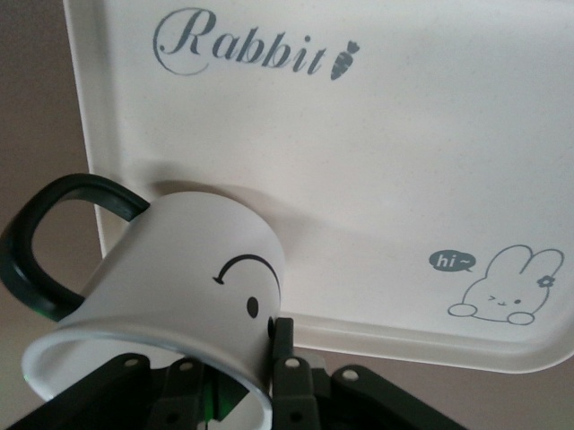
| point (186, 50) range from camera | 14.8 cm |
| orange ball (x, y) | not in the image |
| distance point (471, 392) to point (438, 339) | 7.5 cm |
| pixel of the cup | (188, 287) |
